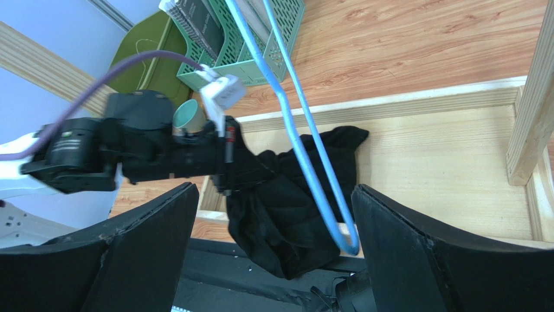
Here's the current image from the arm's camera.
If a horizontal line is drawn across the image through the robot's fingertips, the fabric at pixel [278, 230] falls below it.
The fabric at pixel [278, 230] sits 29.1 cm from the gripper's fingertips.
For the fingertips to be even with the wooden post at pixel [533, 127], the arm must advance 9.8 cm.
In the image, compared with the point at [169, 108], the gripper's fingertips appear lower.
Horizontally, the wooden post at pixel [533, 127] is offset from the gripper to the right.
